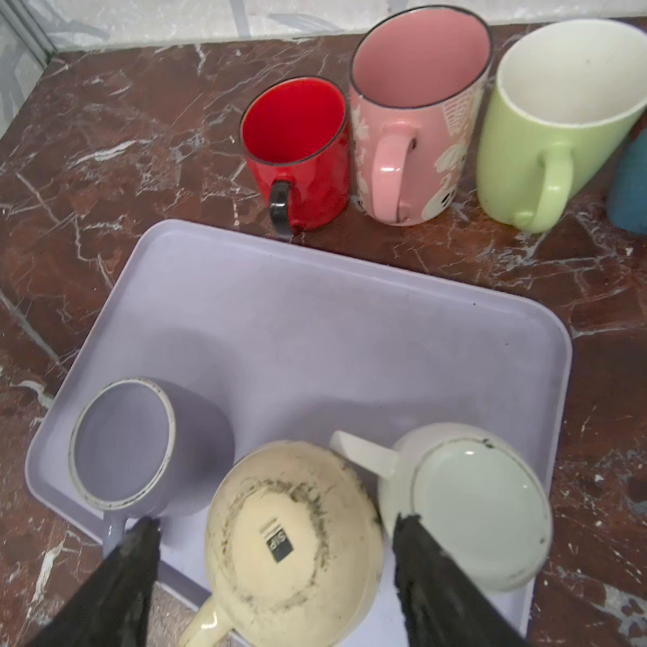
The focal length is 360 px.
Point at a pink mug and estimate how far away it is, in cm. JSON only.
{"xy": [418, 123], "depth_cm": 22.1}
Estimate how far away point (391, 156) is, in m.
0.217
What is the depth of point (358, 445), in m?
0.209
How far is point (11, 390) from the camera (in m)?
0.376
